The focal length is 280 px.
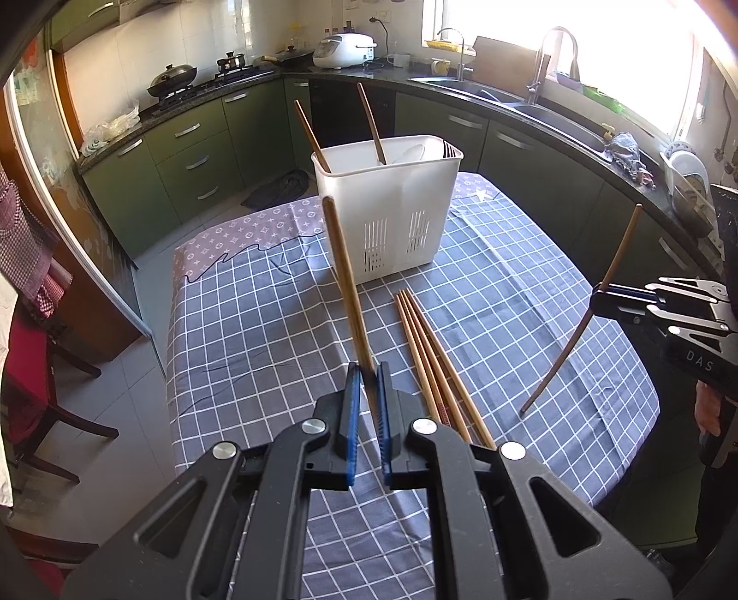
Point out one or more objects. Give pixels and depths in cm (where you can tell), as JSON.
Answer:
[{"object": "brown chopstick", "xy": [343, 277], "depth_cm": 12.2}, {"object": "white utensil caddy", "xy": [392, 208], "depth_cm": 26.7}, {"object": "sink", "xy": [544, 111], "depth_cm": 79.4}, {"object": "blue checked cloth", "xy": [258, 332], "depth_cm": 31.0}, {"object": "red chair", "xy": [32, 369]}]

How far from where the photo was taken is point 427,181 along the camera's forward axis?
0.253 metres

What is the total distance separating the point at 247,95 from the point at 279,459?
5.830 ft

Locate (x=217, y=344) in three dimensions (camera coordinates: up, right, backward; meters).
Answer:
(-0.050, -0.176, -0.300)

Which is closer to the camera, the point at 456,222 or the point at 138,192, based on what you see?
the point at 456,222

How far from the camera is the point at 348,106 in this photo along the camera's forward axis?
109.1cm

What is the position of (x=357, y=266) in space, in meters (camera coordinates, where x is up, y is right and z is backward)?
(0.041, -0.011, -0.317)

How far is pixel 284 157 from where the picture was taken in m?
1.693

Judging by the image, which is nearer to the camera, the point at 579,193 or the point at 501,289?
the point at 501,289

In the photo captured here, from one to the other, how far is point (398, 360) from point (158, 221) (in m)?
1.716

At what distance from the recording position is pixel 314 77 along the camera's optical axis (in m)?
1.083

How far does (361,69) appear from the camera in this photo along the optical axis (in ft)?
3.481

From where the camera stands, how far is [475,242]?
394 millimetres

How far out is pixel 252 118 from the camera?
4.335 ft

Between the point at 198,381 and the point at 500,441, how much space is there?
12.90 inches

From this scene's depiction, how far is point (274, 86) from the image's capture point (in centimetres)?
125.0

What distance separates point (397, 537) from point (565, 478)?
0.600 feet

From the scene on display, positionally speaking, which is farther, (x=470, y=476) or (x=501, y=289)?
(x=501, y=289)
